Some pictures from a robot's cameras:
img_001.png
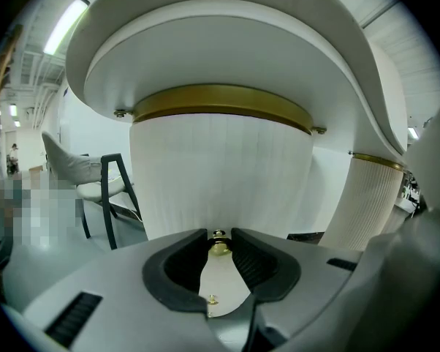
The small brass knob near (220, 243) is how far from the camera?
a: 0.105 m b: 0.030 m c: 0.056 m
a
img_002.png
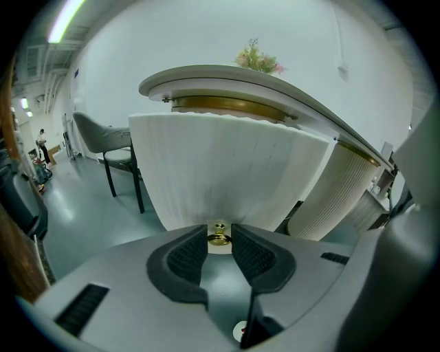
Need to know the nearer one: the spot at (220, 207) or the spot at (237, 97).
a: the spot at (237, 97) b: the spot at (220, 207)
b
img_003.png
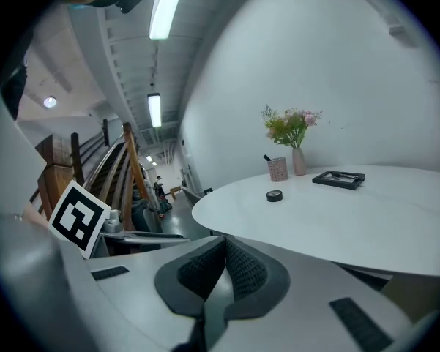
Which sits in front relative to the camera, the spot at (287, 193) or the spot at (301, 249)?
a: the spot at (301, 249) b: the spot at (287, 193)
a
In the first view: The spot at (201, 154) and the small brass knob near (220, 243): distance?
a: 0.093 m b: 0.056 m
a
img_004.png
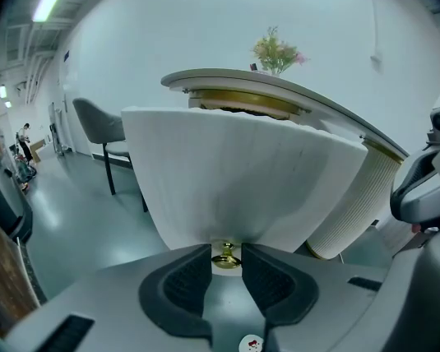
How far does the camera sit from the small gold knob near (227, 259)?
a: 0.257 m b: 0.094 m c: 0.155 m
b
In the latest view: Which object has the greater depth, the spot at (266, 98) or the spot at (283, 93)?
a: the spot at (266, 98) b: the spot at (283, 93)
a
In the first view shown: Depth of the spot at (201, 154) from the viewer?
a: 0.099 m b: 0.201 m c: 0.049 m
a
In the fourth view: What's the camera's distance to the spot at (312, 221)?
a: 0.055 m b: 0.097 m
b
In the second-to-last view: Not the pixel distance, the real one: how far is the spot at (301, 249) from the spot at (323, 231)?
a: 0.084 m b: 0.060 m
b
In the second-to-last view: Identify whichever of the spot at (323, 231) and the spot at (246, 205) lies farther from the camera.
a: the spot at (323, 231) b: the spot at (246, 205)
b
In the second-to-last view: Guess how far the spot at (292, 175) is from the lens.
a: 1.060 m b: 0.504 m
b
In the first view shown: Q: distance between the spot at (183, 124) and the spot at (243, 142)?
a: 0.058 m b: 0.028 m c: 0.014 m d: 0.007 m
a
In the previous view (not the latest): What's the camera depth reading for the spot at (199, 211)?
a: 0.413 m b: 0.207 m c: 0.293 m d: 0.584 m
a
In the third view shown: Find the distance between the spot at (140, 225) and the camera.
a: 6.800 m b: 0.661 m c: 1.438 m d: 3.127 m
c
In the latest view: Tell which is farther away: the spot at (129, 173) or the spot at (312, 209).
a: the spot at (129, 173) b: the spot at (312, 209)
a
